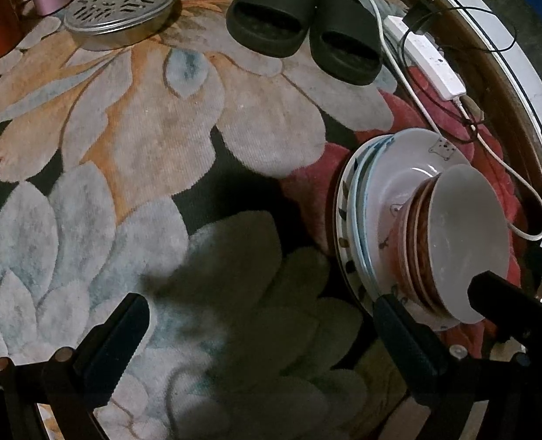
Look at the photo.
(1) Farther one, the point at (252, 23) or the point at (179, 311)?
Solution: The point at (252, 23)
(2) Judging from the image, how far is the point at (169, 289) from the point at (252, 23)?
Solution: About 30.5 cm
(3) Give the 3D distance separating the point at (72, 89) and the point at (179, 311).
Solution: About 24.0 cm
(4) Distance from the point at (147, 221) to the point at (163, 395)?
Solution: About 14.0 cm
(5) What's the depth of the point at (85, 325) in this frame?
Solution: About 16.1 cm
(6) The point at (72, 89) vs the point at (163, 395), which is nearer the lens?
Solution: The point at (163, 395)
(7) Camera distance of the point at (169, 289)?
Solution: About 18.8 cm
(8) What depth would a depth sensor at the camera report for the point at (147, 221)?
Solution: About 19.4 cm
